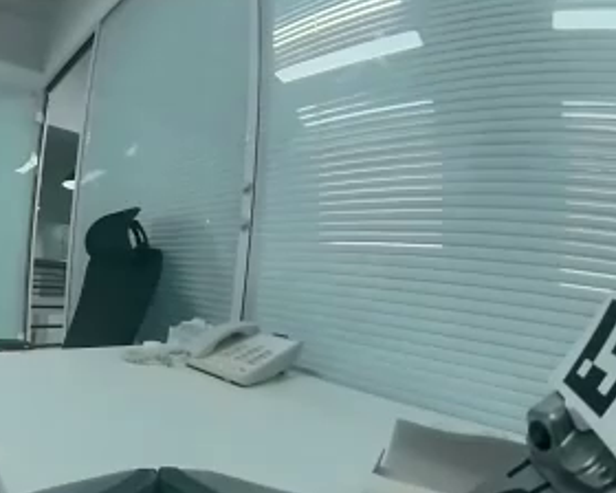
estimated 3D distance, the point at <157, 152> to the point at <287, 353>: 885 mm
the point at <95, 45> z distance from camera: 1581 mm
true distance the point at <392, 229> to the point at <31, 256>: 2480 mm
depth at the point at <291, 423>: 411 mm
